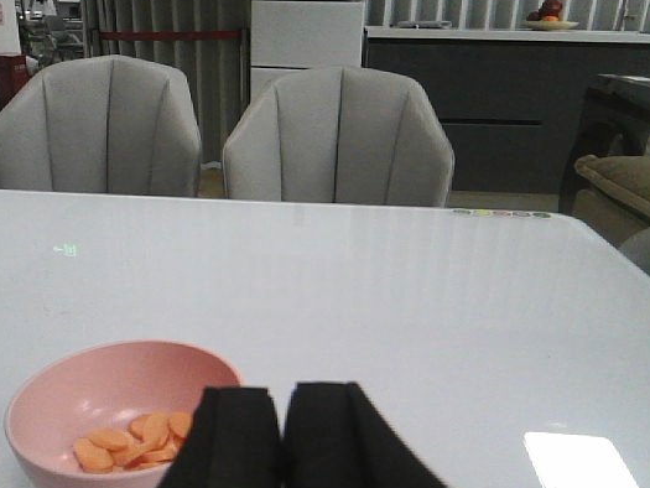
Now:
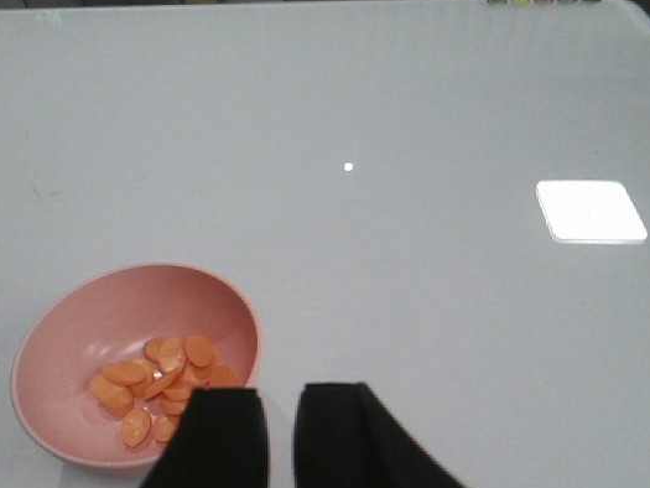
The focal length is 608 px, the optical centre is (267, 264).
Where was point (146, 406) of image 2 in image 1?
[125, 470]
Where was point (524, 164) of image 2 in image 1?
[489, 316]
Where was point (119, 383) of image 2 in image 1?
[102, 445]
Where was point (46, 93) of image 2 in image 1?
[69, 246]
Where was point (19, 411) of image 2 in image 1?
[8, 433]
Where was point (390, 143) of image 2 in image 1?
[370, 295]
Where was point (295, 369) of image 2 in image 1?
hidden
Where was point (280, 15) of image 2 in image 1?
[278, 209]
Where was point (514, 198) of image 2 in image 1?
[481, 339]
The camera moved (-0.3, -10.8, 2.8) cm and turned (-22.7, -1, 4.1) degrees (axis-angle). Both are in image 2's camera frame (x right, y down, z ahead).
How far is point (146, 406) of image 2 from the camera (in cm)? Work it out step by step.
Match in image 1: (125, 470)
Lens distortion: small
With the camera's turn undone = (125, 470) rotated by (22.7, 1, -4.1) degrees = (149, 230)
Shift in y = 230 - 406 = -176 px
Pixels from centre = 230 - 264 = -34 px
Depth = (focal length × move down - pixels from centre × move ahead) / shift = (608 × (-10.8) - (-34) × 2.8) / (-176) = (-6566.4 - (-95.2)) / (-176) = -6471.2 / (-176) = 36.8 cm
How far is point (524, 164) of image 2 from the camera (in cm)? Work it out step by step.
Match in image 1: (489, 316)
Lens distortion: small
With the camera's turn undone = (489, 316) rotated by (22.7, 1, -4.1) degrees = (507, 50)
Shift in y = 50 - 164 = -114 px
Pixels from centre = 50 - 264 = -214 px
Depth = (focal length × move down - pixels from centre × move ahead) / shift = (608 × (-10.8) - (-214) × 2.8) / (-114) = (-6566.4 - (-599.2)) / (-114) = -5967.2 / (-114) = 52.3 cm
